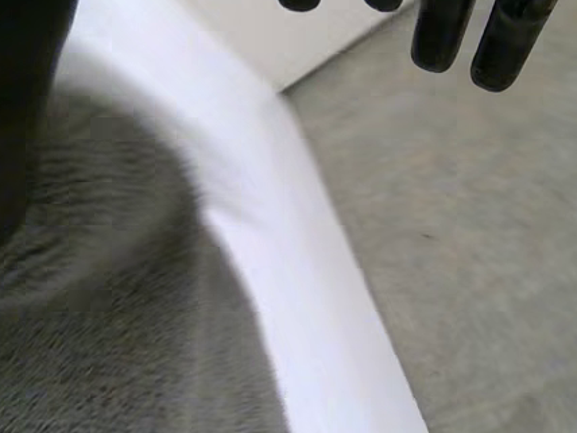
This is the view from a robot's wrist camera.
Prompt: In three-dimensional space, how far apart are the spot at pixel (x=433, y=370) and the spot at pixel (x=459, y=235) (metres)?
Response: approximately 0.169 m

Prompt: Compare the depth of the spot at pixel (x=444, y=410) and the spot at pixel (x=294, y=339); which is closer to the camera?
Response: the spot at pixel (x=294, y=339)

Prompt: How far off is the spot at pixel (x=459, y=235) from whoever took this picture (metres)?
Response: approximately 0.677 m

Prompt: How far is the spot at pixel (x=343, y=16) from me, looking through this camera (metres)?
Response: approximately 0.812 m

